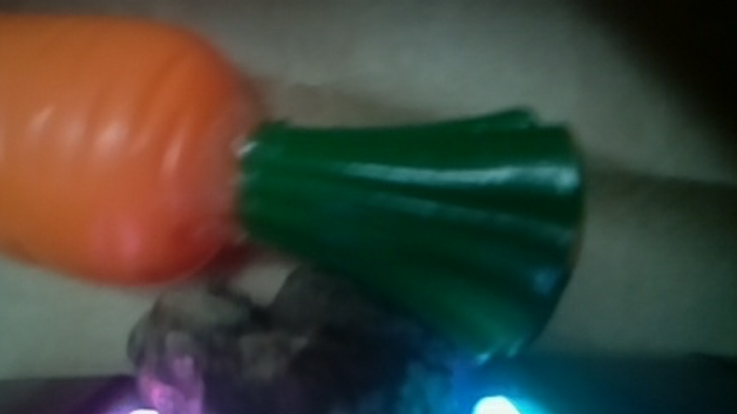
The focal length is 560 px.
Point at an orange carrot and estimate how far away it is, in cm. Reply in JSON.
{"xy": [70, 145], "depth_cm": 4.6}
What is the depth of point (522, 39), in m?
0.060
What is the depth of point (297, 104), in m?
0.065
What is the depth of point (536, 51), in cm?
6.0
